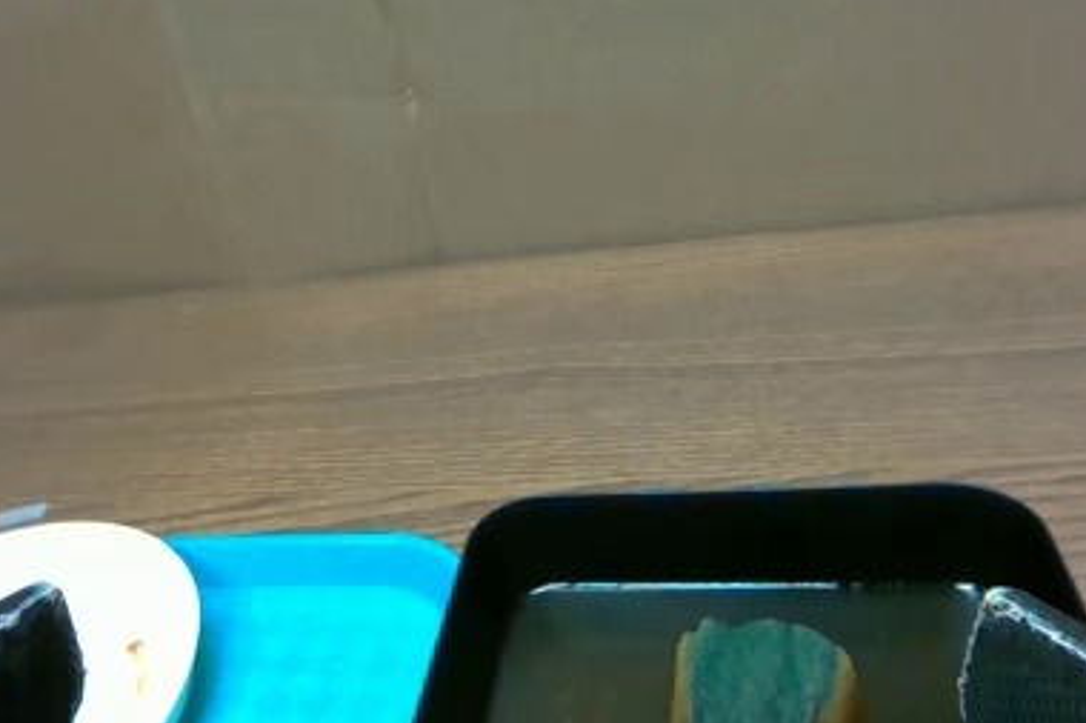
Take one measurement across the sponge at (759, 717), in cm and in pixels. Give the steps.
Real size ≈ 5.2 cm
Edge pixels: (673, 717), (858, 717)
Size in the image = 858 − 673 = 185 px
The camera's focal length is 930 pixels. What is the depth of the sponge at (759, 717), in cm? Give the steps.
Depth = focal length × real size ÷ size in the image = 930 × 5.2 ÷ 185 = 26.1 cm
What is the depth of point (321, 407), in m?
0.510
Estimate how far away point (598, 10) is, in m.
0.561
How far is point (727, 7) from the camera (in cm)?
54.9
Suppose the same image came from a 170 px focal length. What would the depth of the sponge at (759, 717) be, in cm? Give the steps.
Depth = focal length × real size ÷ size in the image = 170 × 5.2 ÷ 185 = 4.8 cm
